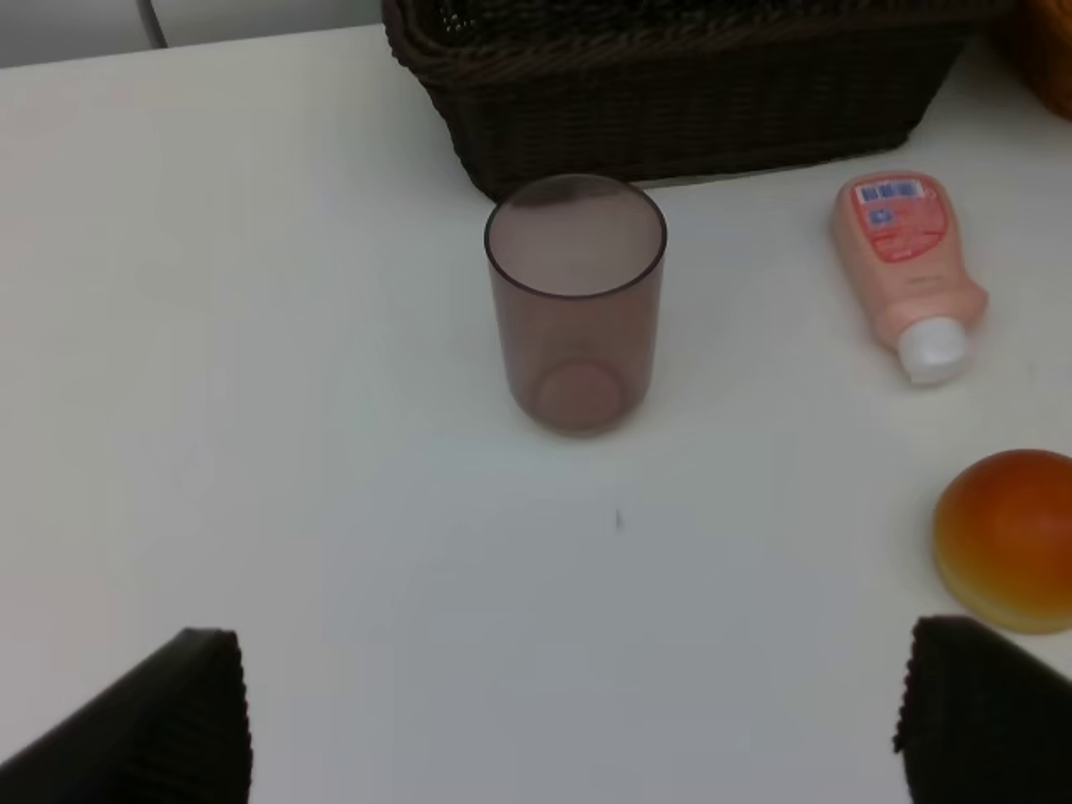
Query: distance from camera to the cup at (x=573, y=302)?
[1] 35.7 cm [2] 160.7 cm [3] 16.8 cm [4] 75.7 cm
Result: [1]
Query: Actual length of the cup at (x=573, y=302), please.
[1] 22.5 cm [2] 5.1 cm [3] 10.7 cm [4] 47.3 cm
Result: [3]
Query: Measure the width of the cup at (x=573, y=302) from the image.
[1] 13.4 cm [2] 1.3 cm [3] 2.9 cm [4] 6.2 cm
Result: [4]
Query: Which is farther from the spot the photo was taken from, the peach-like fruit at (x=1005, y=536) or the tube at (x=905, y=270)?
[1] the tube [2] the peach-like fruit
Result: [1]
